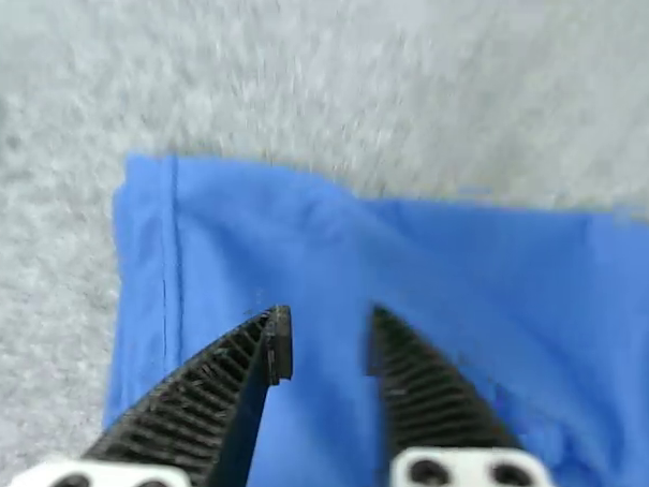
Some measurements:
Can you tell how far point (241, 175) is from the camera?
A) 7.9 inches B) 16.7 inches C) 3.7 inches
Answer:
A) 7.9 inches
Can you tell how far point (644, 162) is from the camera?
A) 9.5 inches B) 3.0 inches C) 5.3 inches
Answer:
A) 9.5 inches
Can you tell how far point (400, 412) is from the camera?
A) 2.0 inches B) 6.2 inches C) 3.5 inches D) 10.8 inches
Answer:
C) 3.5 inches
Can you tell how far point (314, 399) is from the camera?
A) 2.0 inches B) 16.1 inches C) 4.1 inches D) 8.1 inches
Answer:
D) 8.1 inches
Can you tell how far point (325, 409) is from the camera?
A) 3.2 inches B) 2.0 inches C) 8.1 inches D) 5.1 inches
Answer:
C) 8.1 inches
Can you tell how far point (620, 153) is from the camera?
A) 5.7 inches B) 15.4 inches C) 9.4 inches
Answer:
C) 9.4 inches
